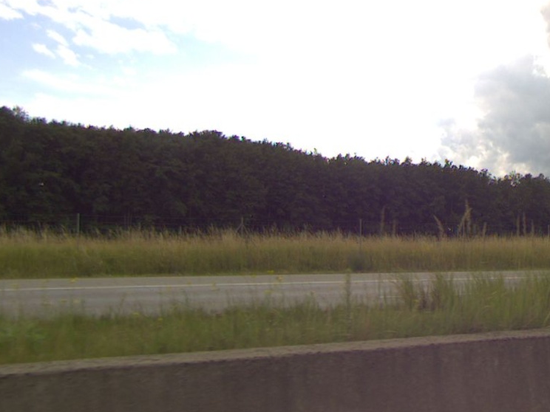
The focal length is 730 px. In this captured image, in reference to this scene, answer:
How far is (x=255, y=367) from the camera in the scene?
313 centimetres

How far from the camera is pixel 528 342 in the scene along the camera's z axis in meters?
3.66

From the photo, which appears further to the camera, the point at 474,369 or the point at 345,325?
the point at 345,325

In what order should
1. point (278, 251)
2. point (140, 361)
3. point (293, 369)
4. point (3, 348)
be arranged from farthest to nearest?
point (278, 251) → point (3, 348) → point (293, 369) → point (140, 361)

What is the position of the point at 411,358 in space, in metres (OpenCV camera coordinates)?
(0.64, 0.69, 3.37)

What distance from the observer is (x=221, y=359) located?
310 centimetres

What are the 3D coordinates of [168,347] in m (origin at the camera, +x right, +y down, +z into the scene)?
(-0.45, 0.59, 3.29)

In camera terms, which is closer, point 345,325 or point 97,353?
point 97,353

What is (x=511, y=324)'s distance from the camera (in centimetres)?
389

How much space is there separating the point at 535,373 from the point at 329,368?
3.88ft

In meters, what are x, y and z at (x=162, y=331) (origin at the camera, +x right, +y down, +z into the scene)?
(-0.55, 0.61, 3.83)

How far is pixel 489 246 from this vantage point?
30.8 m

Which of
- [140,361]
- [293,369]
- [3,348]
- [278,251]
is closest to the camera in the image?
[140,361]

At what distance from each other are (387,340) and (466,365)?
43cm

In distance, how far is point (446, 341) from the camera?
3520 millimetres

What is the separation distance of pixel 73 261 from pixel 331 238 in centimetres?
1021

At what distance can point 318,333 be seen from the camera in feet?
11.7

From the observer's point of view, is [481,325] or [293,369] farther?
[481,325]

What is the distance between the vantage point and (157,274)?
20.2 metres

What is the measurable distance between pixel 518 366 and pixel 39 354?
7.39 ft

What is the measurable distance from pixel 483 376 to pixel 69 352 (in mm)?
1916

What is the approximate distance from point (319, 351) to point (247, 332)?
2.24 feet

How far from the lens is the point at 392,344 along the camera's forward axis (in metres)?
3.40
